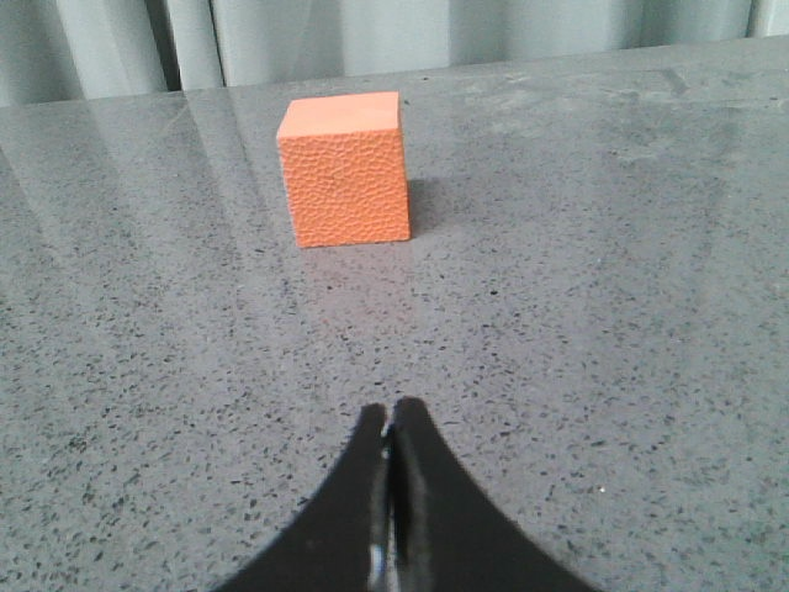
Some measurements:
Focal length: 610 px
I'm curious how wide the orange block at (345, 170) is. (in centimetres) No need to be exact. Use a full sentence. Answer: The orange block at (345, 170) is roughly 6 cm across.
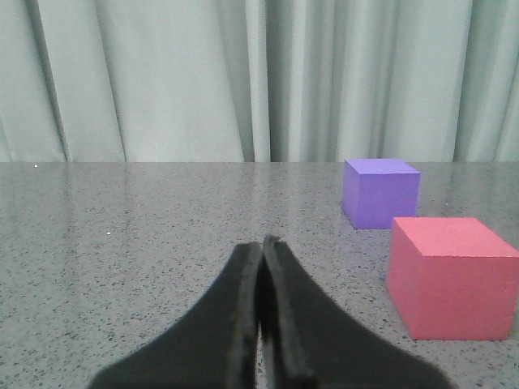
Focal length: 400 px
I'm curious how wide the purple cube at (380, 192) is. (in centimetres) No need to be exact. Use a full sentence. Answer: The purple cube at (380, 192) is roughly 8 cm across.
